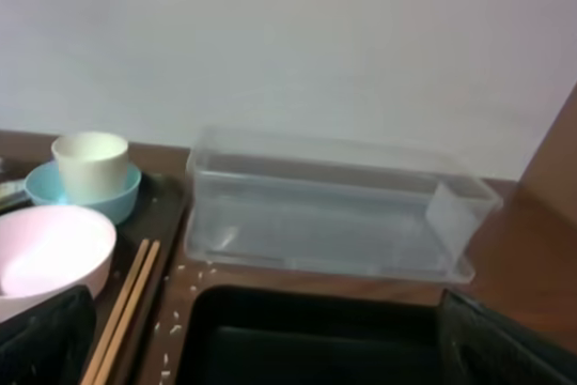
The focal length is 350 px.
**Question:** fingertips to the dark brown serving tray located at (x=153, y=220), forward component along the gripper's pointing direction only? Roughly is fine.
**Answer:** Approx. 0.29 meters

**Question:** if the hand moves 0.3 meters straight ahead, does it still fall short of the white bowl located at (x=40, y=251)
Write 1 for yes and 0 for no.
**Answer:** 0

**Question:** What's the forward offset of the light blue bowl located at (x=44, y=187) from the fingertips along the tool axis? Roughly is fine.
**Answer:** Approx. 0.28 meters

**Question:** Lateral shift needed to align the end effector with the dark brown serving tray located at (x=153, y=220)? Roughly is fine.
**Answer:** 0.13 meters left

**Question:** Is the light blue bowl located at (x=44, y=187) leftward or rightward of the gripper?
**Answer:** Left

